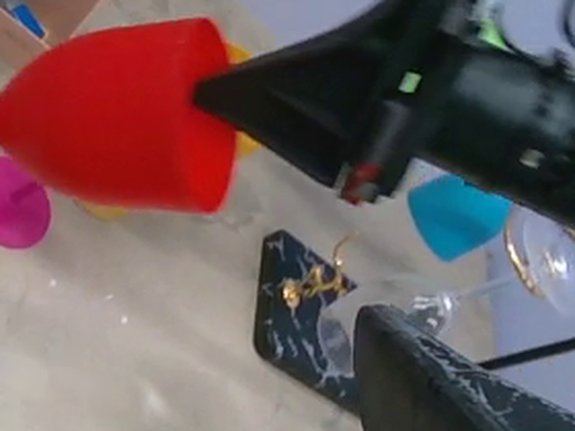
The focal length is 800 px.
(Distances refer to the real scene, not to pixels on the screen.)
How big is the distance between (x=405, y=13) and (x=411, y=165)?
0.06m

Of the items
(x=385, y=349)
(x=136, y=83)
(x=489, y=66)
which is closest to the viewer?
(x=385, y=349)

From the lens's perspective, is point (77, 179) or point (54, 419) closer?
point (77, 179)

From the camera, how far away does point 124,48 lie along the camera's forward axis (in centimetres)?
31.2

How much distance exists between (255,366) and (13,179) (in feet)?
0.94

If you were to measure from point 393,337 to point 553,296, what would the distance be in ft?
1.43

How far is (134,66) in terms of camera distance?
0.31m

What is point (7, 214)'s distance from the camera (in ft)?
1.87

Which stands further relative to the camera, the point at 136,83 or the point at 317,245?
the point at 317,245

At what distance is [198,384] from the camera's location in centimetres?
67.5

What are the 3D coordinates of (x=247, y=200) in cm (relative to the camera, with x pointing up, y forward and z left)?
(1.6, 82.5, 4.3)

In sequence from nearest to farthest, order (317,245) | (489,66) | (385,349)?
(385,349) < (489,66) < (317,245)

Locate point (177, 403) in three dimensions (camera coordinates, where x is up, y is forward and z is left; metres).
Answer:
(-0.153, 0.649, 0.091)

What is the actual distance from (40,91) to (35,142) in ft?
0.07

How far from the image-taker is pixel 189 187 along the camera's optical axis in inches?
12.74

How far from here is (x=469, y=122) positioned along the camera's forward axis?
32.6 centimetres

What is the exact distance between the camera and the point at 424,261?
3.570 feet

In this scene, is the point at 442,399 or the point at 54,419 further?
the point at 54,419

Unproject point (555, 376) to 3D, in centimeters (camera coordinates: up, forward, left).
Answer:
(-21.4, 112.4, -35.4)

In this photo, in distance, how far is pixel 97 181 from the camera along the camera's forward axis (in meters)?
0.32

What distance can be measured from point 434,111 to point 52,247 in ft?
1.23

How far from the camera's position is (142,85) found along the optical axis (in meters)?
0.30

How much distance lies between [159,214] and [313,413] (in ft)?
0.81
